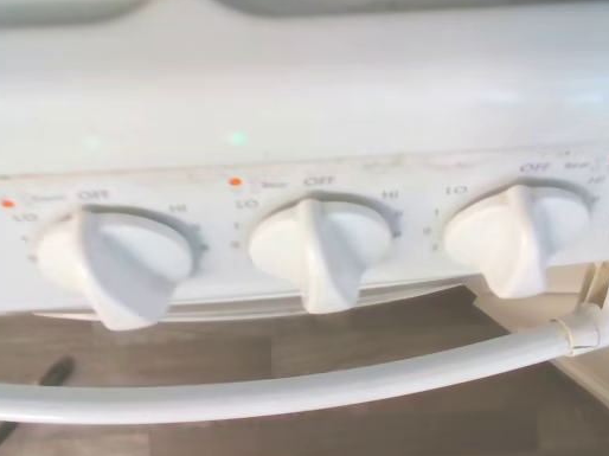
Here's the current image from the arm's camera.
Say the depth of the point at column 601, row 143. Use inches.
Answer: 8.8in
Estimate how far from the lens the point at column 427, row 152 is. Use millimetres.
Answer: 216mm
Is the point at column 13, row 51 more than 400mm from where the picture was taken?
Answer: No
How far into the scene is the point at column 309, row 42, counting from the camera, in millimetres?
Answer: 193mm
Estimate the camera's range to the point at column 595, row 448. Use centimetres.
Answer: 112.0cm
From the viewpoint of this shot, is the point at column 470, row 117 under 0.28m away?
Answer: Yes
